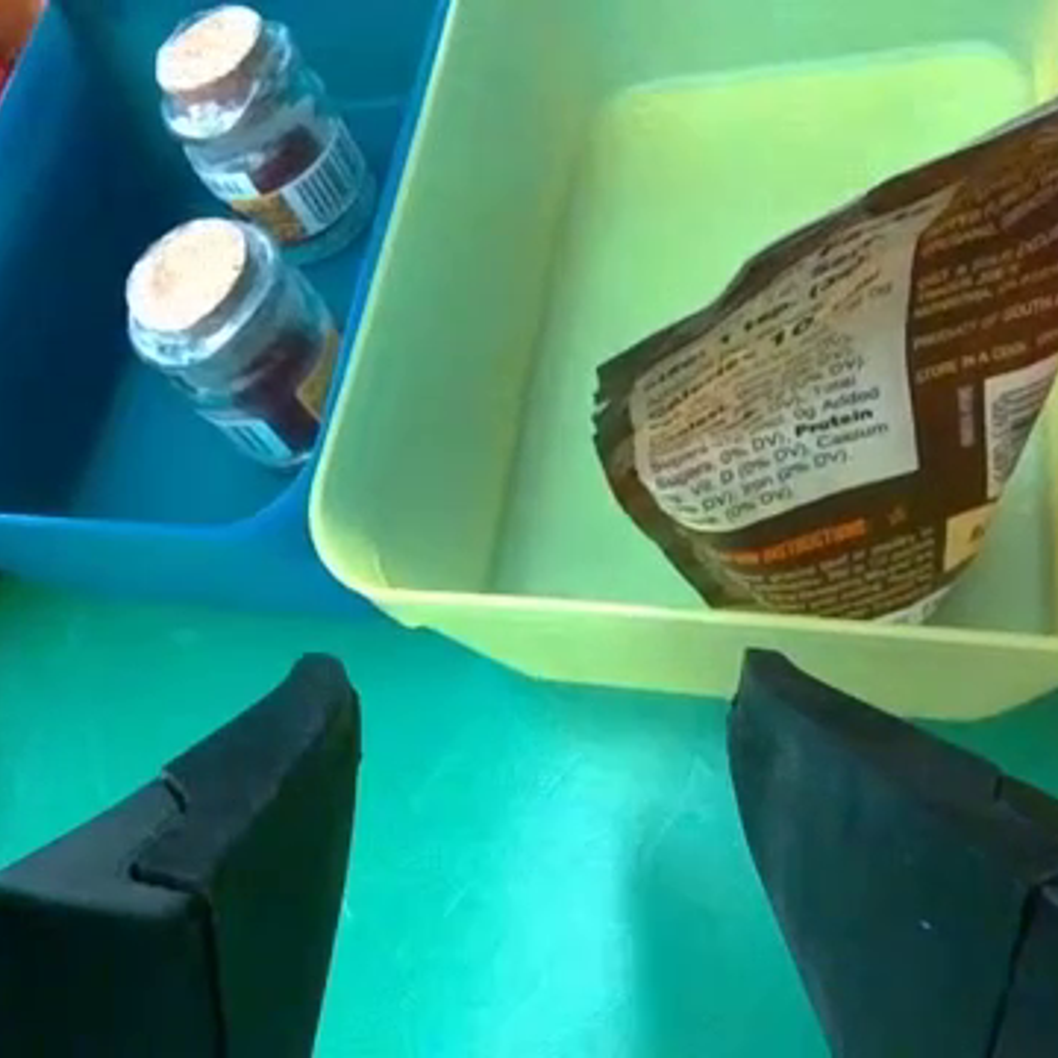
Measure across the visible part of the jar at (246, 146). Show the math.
True span ≈ 4.1 cm
Edges: (200, 177), (325, 94)
Span in the image = √((325 − 200)² + (177 − 94)²) = 150 px
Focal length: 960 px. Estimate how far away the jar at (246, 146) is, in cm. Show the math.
Depth = focal length × true span / span in the image = 960 × 4.1 / 150 = 26.2 cm
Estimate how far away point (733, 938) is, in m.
0.192
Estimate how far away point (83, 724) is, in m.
0.262
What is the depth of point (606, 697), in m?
0.221
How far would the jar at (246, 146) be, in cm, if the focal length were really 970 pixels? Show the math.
Depth = focal length × true span / span in the image = 970 × 4.1 / 150 = 26.5 cm
